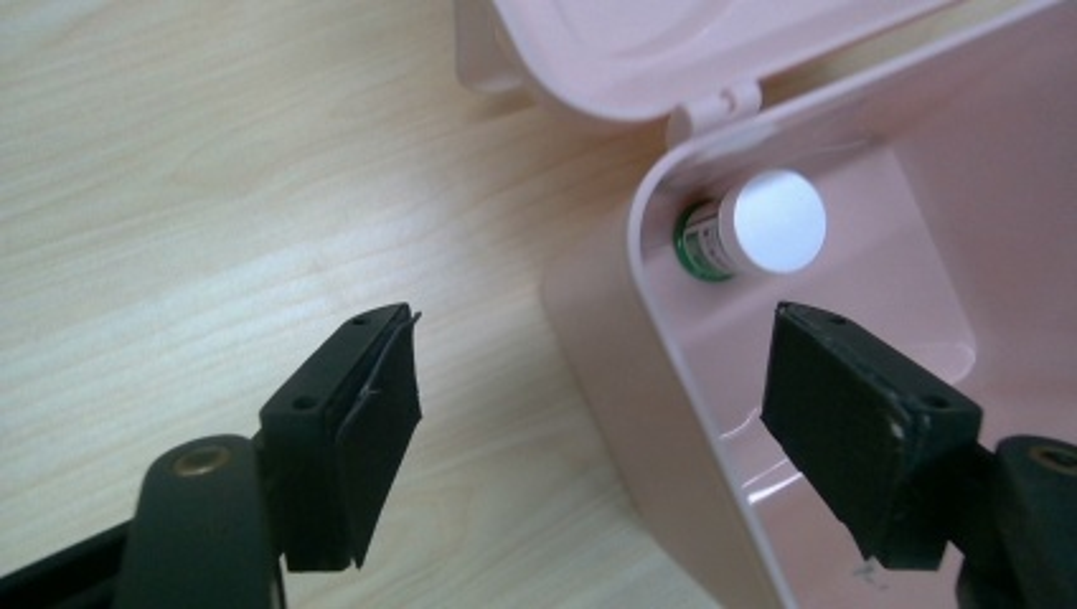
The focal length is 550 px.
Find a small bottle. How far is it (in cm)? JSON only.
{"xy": [753, 234], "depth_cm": 20.7}
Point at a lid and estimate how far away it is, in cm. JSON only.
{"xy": [615, 59], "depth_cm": 15.0}
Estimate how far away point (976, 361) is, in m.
0.29
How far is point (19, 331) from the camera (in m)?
0.20
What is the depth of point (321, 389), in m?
0.07
